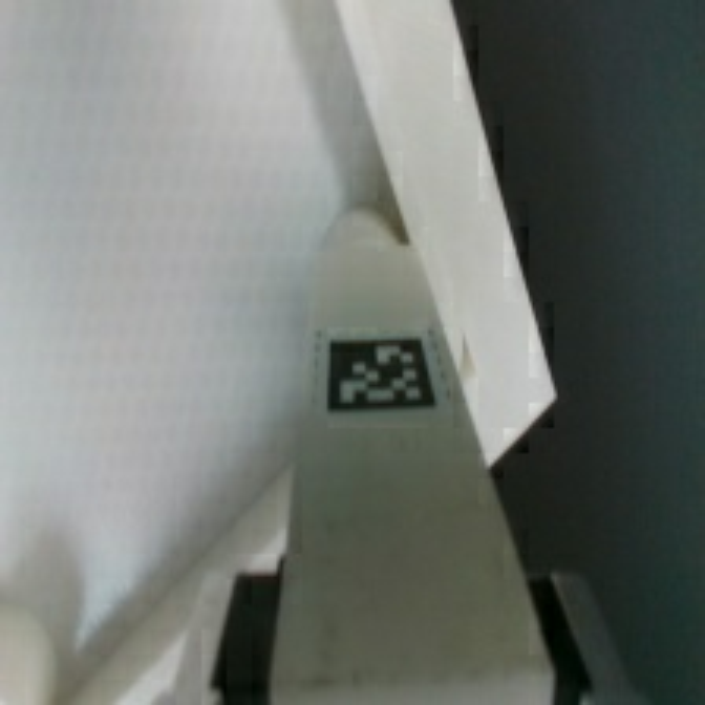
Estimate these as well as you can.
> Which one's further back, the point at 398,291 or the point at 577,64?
the point at 577,64
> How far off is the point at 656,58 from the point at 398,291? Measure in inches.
4.8 inches
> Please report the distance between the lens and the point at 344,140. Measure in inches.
6.7 inches
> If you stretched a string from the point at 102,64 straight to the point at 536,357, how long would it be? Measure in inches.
5.9 inches
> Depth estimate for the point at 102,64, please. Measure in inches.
6.3 inches
